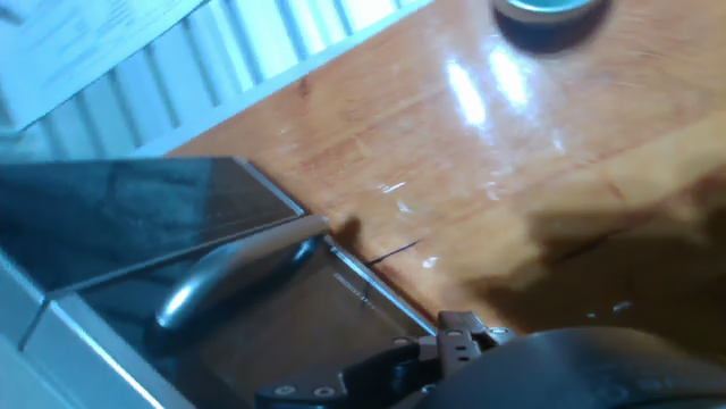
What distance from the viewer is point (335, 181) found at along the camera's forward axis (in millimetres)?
433

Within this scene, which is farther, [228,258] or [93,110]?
[93,110]

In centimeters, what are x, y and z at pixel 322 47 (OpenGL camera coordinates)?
(-3.9, 13.2, -42.4)

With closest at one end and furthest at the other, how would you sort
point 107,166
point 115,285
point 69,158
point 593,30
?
point 115,285 < point 107,166 < point 593,30 < point 69,158

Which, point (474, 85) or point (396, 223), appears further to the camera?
point (396, 223)

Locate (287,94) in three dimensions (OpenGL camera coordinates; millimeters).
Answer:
(-70, 95, -436)

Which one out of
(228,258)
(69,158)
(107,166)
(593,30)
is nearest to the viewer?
(228,258)

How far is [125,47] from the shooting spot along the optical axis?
1.545 ft

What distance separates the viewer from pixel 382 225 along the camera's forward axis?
427 millimetres

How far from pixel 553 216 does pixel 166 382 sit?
30.1 cm

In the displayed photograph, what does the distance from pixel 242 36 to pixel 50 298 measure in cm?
31.4

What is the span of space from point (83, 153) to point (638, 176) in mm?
487

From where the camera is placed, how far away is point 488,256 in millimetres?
408

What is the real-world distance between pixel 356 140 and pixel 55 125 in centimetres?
30.8

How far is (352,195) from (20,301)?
0.895 ft

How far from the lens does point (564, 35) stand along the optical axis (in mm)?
375

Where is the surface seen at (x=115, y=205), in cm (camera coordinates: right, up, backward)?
(-12.9, 0.1, -26.0)

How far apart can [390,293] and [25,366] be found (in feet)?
0.86

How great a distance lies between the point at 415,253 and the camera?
16.63 inches

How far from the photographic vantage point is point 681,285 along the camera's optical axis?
375 millimetres

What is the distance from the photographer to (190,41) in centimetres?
45.6

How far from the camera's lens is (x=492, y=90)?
1.287ft

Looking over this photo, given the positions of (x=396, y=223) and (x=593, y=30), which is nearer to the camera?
(x=593, y=30)
